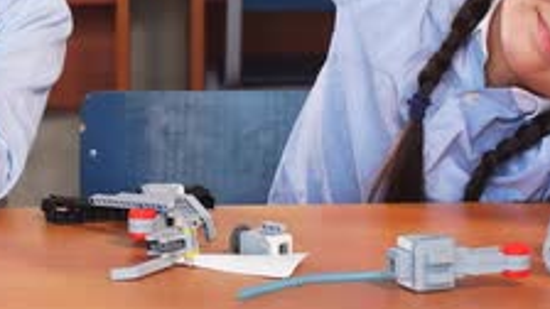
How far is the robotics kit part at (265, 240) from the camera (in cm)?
134.1
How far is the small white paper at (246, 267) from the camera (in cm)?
131.2
